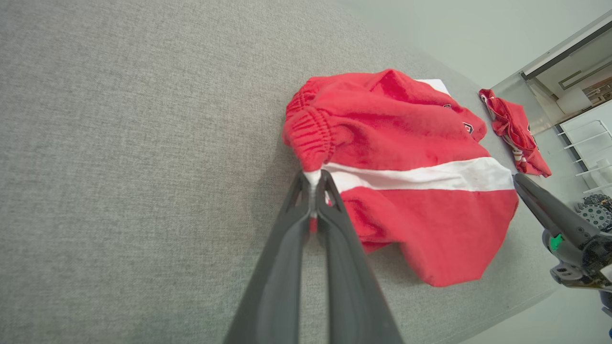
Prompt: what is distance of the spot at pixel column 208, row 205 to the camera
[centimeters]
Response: Its depth is about 14.4cm.

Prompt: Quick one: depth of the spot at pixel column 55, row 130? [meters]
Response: That's 0.120m.

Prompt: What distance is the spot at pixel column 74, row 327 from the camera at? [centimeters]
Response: Roughly 10.0cm.

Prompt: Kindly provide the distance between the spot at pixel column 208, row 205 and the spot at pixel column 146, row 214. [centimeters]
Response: About 3.3cm.

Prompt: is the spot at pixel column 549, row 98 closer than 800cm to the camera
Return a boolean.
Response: true

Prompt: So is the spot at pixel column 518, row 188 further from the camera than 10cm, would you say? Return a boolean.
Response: true

